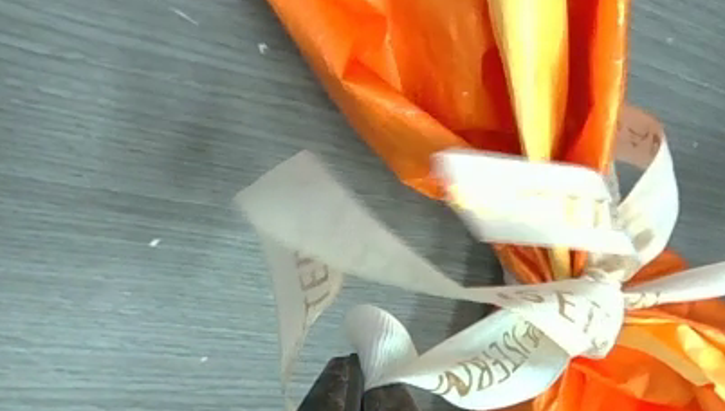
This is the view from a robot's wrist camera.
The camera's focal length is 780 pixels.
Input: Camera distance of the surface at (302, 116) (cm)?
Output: The surface at (302, 116) has a depth from the camera of 27.4 centimeters.
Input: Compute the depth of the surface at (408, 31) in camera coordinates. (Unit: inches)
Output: Seen from the camera, the surface at (408, 31) lies at a depth of 9.8 inches.
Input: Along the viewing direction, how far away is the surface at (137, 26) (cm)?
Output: The surface at (137, 26) lies at roughly 24.2 centimeters from the camera.
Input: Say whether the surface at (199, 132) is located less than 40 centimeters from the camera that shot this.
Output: yes
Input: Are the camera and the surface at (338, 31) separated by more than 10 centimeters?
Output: yes
